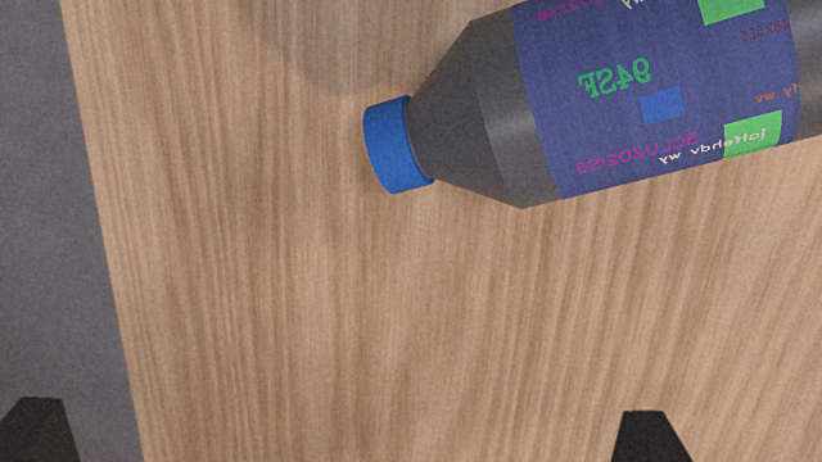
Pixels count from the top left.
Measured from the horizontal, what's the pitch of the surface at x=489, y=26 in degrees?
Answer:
72
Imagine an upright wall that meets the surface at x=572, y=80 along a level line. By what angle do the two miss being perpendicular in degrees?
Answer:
21
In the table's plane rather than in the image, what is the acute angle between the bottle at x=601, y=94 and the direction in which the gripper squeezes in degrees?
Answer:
22
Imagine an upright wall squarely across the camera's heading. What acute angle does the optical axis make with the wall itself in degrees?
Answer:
29
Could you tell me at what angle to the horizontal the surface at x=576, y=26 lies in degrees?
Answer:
50
